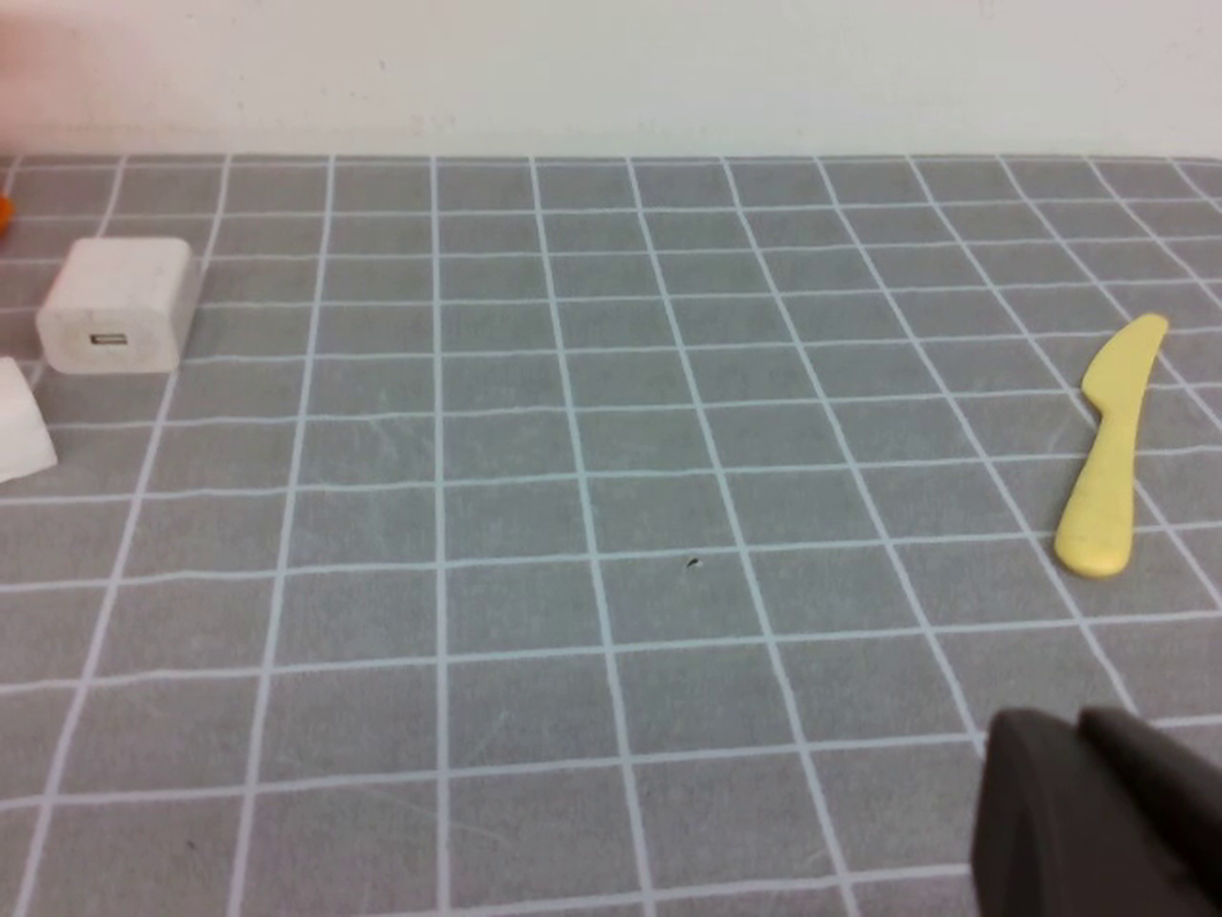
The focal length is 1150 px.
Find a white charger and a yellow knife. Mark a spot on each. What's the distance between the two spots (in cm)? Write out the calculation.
White charger: pixel (117, 314), depth ≈ 42.5 cm
Yellow knife: pixel (1093, 545), depth ≈ 39.6 cm
Difference across the image ≈ 35.3 cm
Depth difference = 42.5 - 39.6 = 2.9 cm
Straight-line distance = √(difference across the image² + depth difference²) = √(35.3² + 2.9²) = 35.4 cm
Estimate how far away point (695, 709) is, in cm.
33.7
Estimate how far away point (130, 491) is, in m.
0.389
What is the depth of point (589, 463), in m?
0.416
